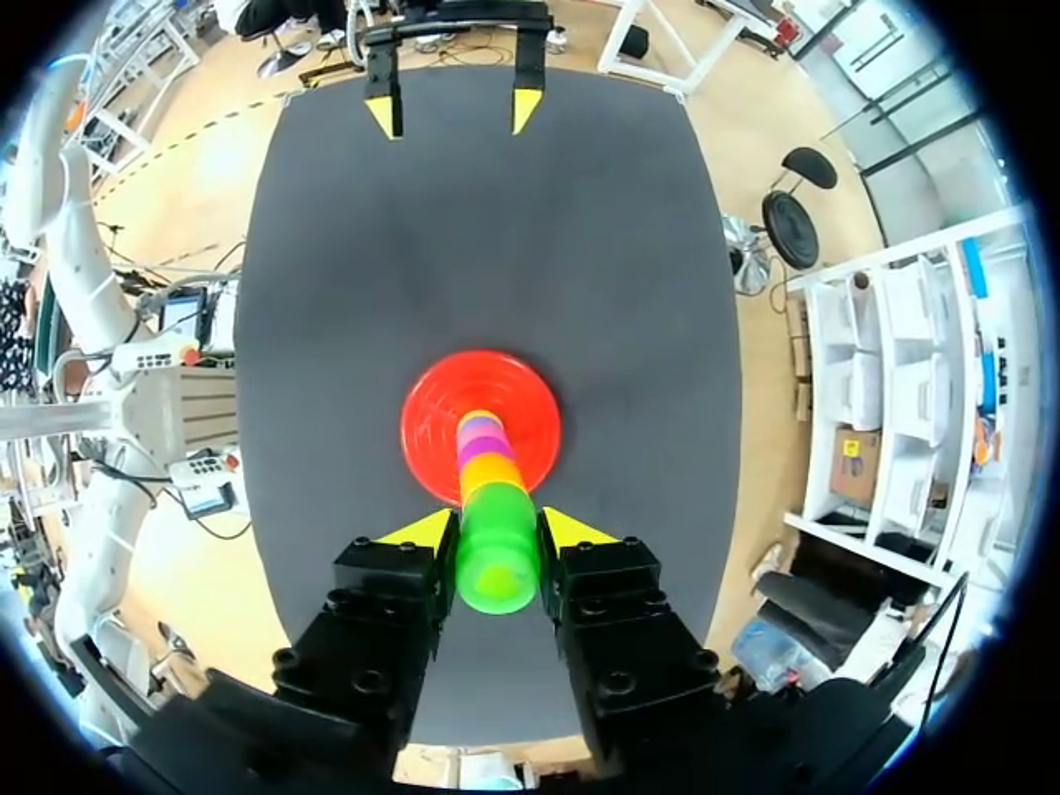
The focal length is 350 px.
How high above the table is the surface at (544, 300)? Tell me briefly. Its height is 0.0 cm.
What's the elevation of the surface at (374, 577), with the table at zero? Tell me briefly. Its height is 30.3 cm.
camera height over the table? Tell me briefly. It's 37.9 cm up.
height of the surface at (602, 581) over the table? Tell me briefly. Its height is 30.5 cm.
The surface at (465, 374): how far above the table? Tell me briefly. It's 2.1 cm up.
